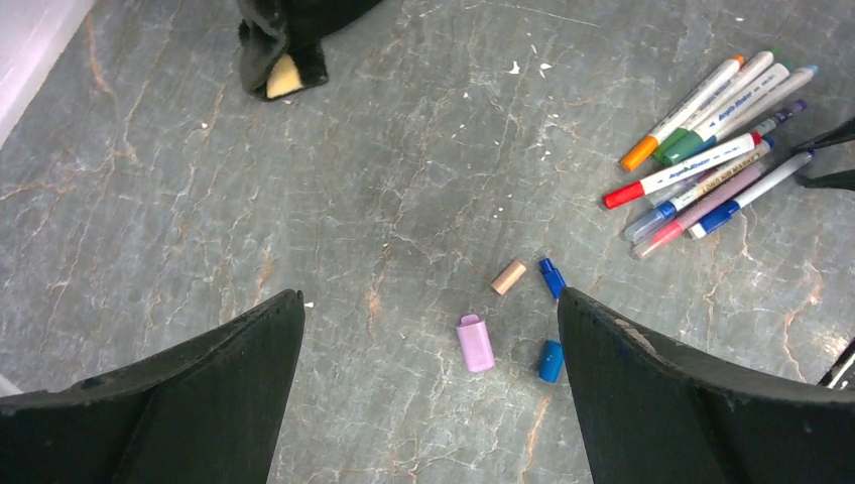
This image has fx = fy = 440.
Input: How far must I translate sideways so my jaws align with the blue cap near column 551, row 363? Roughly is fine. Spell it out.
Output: ten centimetres to the right
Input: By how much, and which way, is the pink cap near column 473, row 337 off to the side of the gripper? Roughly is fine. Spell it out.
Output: three centimetres to the right
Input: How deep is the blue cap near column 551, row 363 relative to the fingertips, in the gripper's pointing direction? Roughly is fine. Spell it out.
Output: seven centimetres
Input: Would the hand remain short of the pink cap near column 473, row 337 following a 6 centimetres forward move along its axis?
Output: yes
